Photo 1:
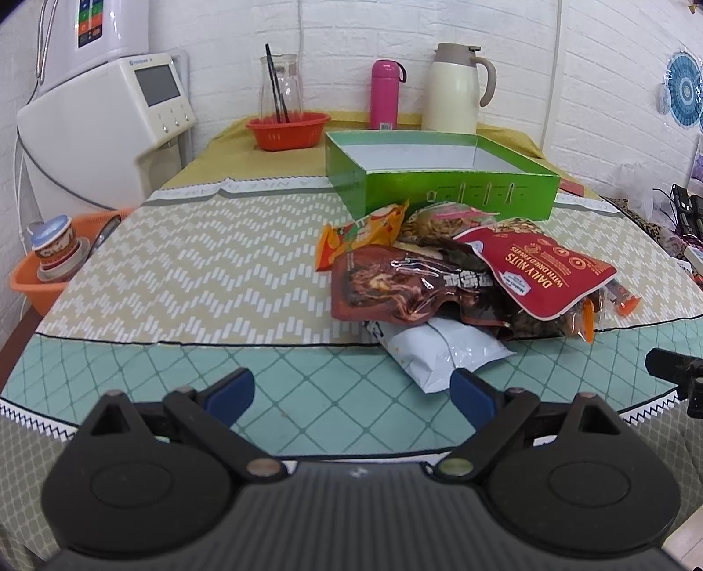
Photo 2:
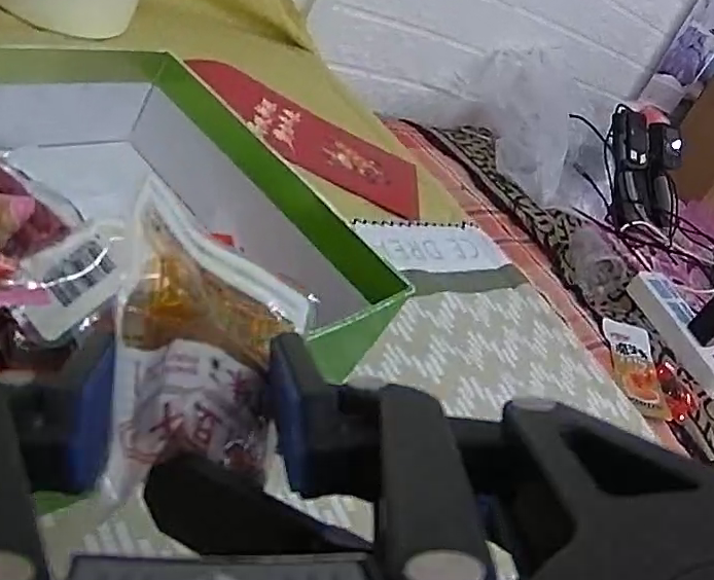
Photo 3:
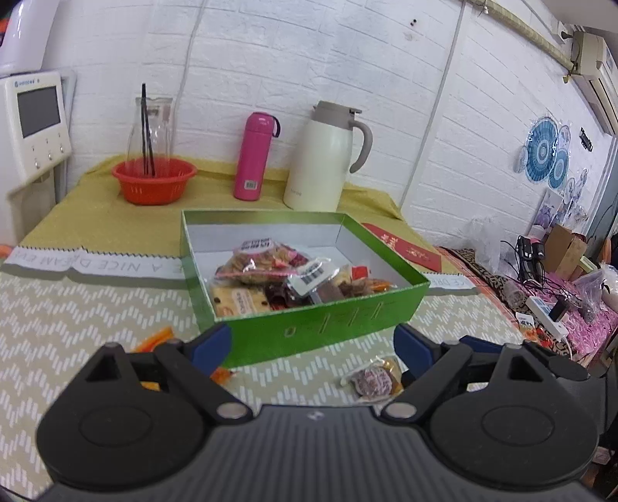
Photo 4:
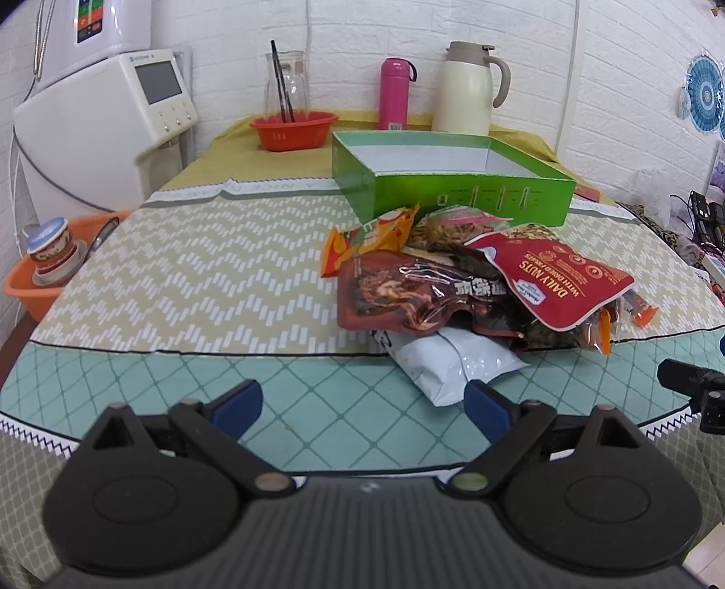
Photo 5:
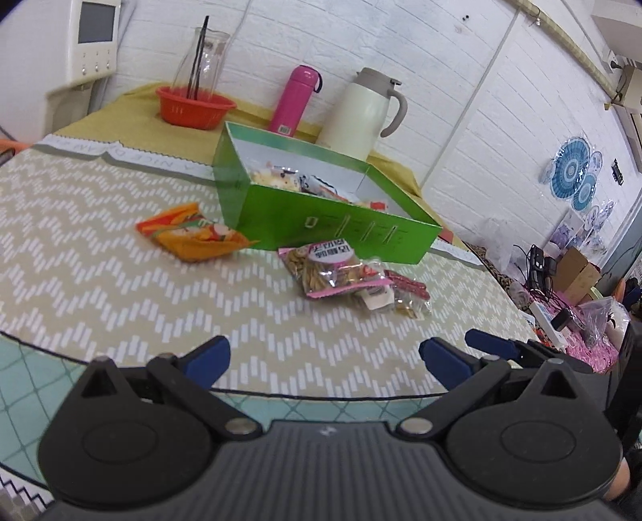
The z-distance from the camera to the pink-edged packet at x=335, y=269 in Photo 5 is 25.2cm.
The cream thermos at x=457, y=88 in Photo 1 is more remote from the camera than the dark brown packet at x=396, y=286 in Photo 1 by 37.0cm.
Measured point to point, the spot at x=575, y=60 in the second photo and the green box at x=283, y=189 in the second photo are 96.1cm apart.
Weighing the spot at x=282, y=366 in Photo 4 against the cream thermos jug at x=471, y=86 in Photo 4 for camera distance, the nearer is the spot at x=282, y=366 in Photo 4.
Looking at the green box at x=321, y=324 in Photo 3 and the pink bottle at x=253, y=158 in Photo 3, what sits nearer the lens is the green box.
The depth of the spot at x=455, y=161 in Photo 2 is 96.6cm.
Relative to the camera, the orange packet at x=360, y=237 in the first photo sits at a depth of 28.8cm.
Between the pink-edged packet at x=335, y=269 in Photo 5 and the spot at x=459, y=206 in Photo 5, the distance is 87.8cm.
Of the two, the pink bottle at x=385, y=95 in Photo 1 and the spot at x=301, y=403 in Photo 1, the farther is the pink bottle at x=385, y=95 in Photo 1.
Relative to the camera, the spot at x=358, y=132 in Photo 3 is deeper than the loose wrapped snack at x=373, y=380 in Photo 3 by 45.9cm.
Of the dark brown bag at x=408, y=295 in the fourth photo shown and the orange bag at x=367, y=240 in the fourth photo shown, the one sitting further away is the orange bag.
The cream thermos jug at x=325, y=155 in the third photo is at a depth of 59.7cm.
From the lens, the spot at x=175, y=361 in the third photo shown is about 7.9cm away.
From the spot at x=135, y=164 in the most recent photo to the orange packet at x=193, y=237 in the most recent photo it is 20.5cm.
